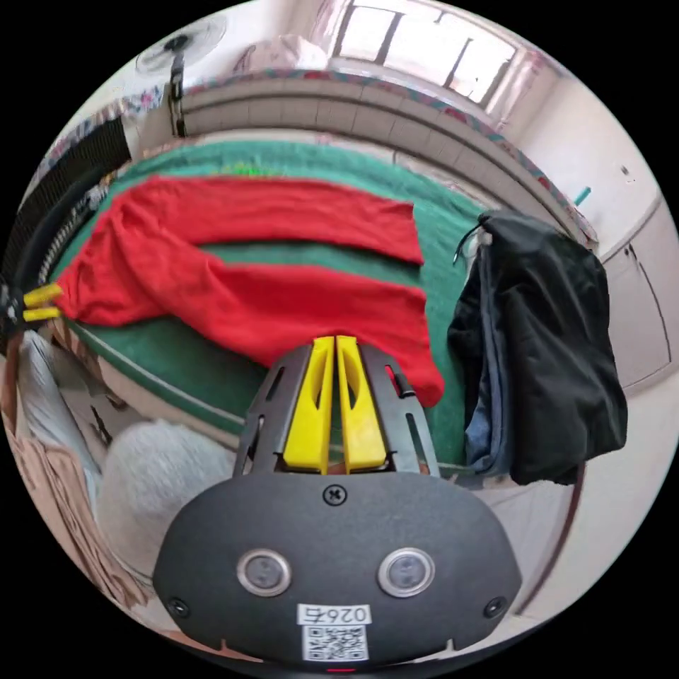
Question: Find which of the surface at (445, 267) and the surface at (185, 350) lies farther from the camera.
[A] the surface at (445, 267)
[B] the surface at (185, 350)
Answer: A

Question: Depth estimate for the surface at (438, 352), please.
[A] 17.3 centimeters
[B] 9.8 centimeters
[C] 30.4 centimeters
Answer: C

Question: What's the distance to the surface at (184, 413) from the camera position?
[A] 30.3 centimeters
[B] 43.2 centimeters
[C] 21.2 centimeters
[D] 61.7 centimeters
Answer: C

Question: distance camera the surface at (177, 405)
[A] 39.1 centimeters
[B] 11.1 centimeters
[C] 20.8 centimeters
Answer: C

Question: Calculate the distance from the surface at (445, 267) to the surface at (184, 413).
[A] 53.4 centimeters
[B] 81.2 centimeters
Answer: A

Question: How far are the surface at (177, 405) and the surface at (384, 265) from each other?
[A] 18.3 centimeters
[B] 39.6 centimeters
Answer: B

